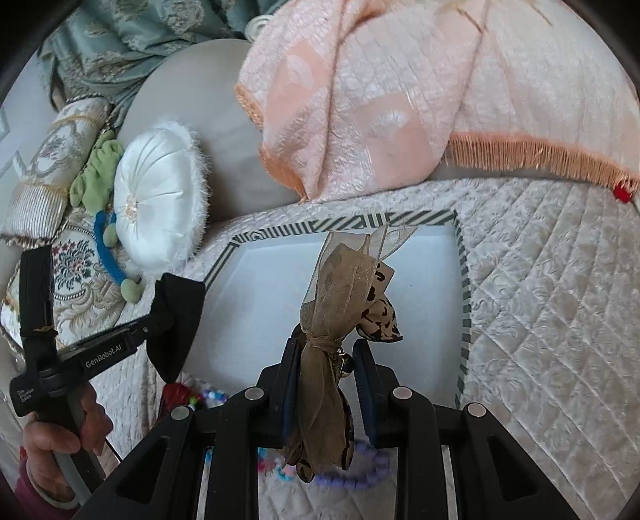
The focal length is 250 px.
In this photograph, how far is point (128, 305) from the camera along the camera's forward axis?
53.8cm

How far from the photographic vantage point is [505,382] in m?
0.14

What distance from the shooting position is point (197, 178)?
417mm

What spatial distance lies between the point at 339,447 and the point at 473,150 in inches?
14.56

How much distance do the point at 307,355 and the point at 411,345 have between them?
127 millimetres

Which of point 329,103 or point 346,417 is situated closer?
point 346,417

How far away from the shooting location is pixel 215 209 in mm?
578

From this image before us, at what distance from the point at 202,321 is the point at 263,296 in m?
0.11

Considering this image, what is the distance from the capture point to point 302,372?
9.7 cm

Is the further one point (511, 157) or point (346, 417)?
point (511, 157)

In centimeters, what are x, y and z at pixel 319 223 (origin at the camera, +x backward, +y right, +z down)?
(-30.8, -0.3, -7.8)

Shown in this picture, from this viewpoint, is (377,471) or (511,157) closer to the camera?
(377,471)

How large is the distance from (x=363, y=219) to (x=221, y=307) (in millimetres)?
226

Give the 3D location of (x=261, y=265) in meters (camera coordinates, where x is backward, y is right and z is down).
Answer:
(-0.355, -0.089, -0.028)

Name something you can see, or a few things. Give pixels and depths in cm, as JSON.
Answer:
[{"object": "sheer ribbon", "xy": [340, 280], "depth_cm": 11.0}, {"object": "black scrunchie", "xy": [176, 320], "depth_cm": 20.9}, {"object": "tray", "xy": [463, 280], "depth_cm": 18.2}]

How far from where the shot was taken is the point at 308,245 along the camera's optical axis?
33.9cm

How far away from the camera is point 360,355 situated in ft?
0.33

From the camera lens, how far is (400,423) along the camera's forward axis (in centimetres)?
6.6
